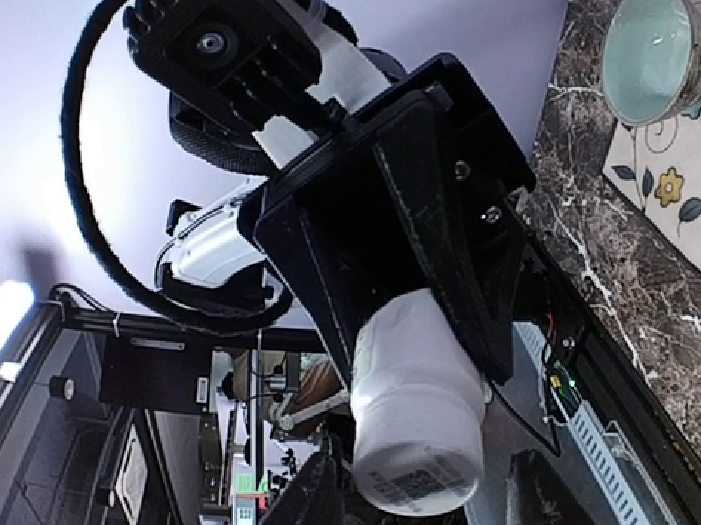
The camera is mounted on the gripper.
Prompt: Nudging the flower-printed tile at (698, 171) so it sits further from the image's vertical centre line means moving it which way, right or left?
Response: Right.

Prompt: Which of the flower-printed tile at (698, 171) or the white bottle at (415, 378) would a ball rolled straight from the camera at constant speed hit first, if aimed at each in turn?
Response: The white bottle.

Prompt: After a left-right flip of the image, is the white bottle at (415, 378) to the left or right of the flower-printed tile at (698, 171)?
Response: Right.

